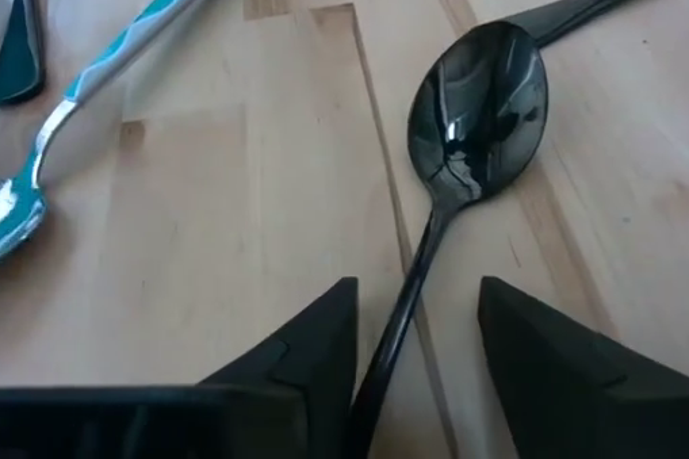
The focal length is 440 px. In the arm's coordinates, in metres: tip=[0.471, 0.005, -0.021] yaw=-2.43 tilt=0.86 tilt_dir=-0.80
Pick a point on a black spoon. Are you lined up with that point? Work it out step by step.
Black spoon: pixel (477, 100)
Going straight down, the gripper lands at: (422, 298)
Offset right in the image ~ 0.018 m
Offset up in the image ~ 0.053 m
Image right, in the arm's axes = (cos(yaw), sin(yaw)) = (cos(-2.43), sin(-2.43)) = (-0.757, -0.653)
Image up, in the arm's axes = (-sin(yaw), cos(yaw)) = (0.653, -0.757)
Move = offset right * image right + offset up * image up = 0.018 * (-0.757, -0.653) + 0.053 * (0.653, -0.757) = (0.021, -0.052) m
New position = tip + move = (0.471, 0.005) + (0.021, -0.052) = (0.492, -0.047) m
Distance to move = sqrt(0.021**2 + (-0.052)**2) = 0.056 m
Lined up (within 0.02 m)? 0.056 >= 0.02, so no
